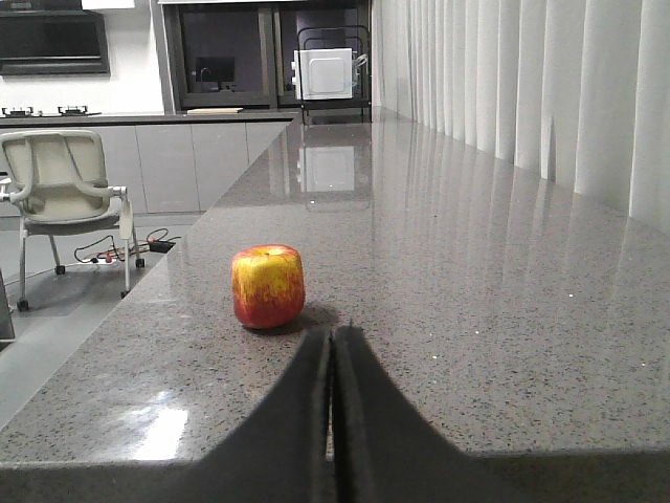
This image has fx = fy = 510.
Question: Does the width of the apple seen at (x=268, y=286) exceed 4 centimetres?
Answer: Yes

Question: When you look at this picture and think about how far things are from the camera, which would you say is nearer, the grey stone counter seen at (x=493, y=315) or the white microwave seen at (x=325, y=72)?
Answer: The grey stone counter

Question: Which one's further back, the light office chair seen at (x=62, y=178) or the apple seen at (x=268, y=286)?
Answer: The light office chair

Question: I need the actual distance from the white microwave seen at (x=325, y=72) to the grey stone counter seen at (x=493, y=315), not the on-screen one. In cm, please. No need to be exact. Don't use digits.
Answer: Two hundred forty-eight centimetres

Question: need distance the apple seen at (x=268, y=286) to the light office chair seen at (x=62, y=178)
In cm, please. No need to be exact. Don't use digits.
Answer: Two hundred forty-five centimetres

